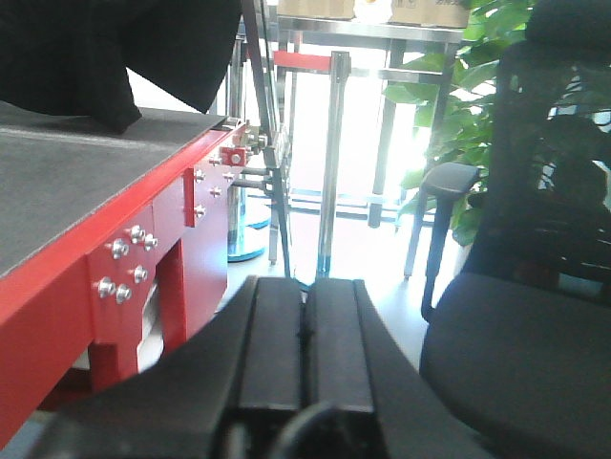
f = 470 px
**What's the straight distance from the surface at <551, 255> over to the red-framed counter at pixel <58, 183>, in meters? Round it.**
0.99

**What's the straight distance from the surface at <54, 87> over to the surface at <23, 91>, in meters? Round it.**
0.05

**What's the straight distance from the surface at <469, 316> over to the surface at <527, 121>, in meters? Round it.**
0.44

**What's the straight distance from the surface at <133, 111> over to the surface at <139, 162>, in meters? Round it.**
0.17

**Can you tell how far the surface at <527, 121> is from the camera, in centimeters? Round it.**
102

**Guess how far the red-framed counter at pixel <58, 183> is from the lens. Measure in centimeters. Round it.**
55

